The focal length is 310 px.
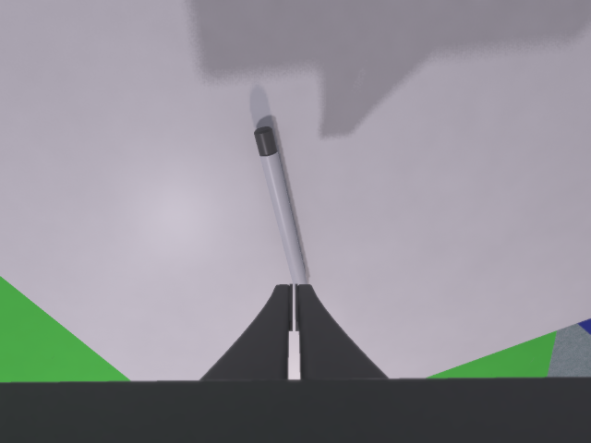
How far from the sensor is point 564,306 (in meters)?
0.288

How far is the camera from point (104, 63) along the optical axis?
0.472 ft

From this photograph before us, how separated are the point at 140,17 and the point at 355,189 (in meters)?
0.140

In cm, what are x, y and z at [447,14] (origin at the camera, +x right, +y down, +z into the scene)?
(7.5, -10.3, 15.3)

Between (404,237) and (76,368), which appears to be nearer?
(404,237)

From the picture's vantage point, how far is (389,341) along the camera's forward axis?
0.910 ft

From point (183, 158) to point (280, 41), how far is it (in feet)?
0.258

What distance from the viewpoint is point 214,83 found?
15.4cm

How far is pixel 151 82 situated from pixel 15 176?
0.091m

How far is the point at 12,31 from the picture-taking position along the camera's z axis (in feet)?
0.438

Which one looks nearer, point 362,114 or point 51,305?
point 362,114

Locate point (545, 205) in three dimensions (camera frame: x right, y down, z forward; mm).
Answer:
(180, -12, 223)

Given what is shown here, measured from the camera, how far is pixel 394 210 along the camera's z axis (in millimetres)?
208

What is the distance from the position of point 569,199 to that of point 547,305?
4.54 inches

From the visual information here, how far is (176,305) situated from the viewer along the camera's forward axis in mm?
223

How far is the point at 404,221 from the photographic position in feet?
0.700

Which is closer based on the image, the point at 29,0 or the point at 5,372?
the point at 29,0
